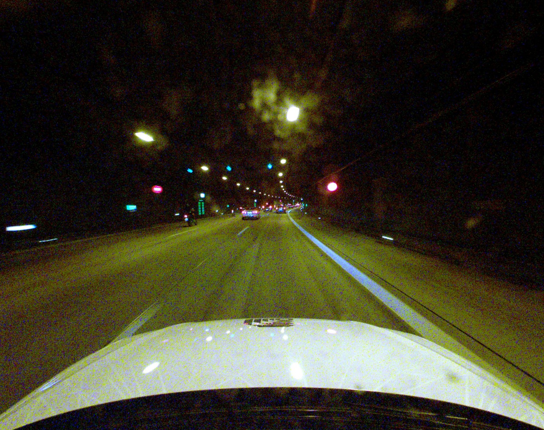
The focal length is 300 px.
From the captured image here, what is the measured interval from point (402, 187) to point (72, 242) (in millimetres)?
14221

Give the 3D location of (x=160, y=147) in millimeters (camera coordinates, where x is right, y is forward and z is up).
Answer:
(-7595, 20263, 4542)

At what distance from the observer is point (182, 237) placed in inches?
565

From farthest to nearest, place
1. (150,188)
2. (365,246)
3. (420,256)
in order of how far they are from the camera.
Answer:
(150,188)
(365,246)
(420,256)

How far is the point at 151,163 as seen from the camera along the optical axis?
78.8ft

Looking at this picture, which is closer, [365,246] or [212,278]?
[212,278]

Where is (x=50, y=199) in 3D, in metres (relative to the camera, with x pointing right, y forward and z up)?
(-10.55, 14.13, 0.72)

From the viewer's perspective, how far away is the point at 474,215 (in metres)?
8.39

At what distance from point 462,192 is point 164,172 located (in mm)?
24207

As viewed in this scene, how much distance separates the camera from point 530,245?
6643mm

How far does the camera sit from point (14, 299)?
16.2 feet

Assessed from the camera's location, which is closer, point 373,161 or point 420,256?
point 420,256

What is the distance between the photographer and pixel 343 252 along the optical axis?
31.6 ft

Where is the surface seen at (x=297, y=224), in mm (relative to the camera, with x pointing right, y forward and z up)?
(1916, 23183, -725)

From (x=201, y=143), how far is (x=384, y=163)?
37.8 feet

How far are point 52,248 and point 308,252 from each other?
937 centimetres

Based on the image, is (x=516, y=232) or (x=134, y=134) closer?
(x=516, y=232)

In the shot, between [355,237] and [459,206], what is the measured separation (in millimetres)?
5508

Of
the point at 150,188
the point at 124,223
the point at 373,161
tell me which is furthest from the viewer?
the point at 150,188

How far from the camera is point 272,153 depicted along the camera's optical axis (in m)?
23.1

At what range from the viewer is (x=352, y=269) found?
7.14m

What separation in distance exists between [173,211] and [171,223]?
5385 millimetres

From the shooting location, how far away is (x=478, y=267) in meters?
6.89
